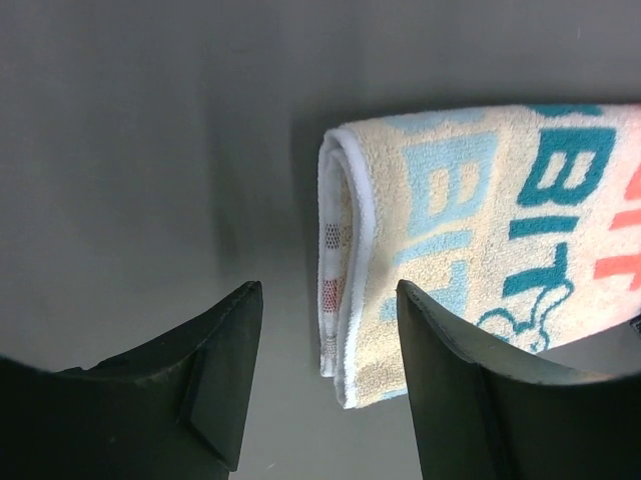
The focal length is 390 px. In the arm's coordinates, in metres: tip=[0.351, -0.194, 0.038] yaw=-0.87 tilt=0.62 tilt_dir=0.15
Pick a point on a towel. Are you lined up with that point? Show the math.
Towel: at (504, 209)
Going straight down, the gripper lands at: (316, 275)
Offset right in the picture ≈ 0.081 m
Offset up in the picture ≈ 0.023 m
Picture right, in the arm's axes = (cos(yaw), sin(yaw)) = (cos(-0.87), sin(-0.87)) = (0.645, -0.764)
Picture up, in the arm's axes = (-sin(yaw), cos(yaw)) = (0.764, 0.645)
Move = offset right · picture right + offset up · picture up = 0.081 · (0.645, -0.764) + 0.023 · (0.764, 0.645) = (0.070, -0.047) m
New position = tip + move = (0.351, -0.194) + (0.070, -0.047) = (0.421, -0.241) m
Distance to move = √(0.070² + (-0.047)²) = 0.084 m
Lined up (within 0.02 m)? 0.084 ≥ 0.02, so no
